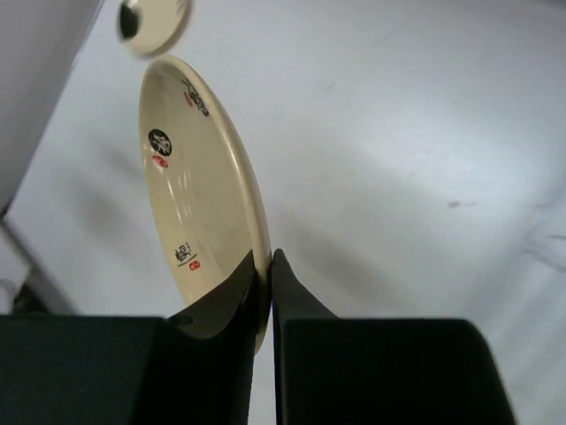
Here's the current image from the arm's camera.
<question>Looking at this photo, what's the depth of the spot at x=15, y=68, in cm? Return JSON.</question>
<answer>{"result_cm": 66.9}</answer>
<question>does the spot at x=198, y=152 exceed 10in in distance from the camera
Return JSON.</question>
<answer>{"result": false}</answer>
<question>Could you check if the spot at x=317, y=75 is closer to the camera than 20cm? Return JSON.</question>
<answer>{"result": false}</answer>
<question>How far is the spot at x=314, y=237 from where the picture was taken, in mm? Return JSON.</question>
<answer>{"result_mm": 433}</answer>
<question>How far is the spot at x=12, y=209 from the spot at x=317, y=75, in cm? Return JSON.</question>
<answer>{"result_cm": 69.6}</answer>
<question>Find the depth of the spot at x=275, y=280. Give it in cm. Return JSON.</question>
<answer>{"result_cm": 10.5}</answer>
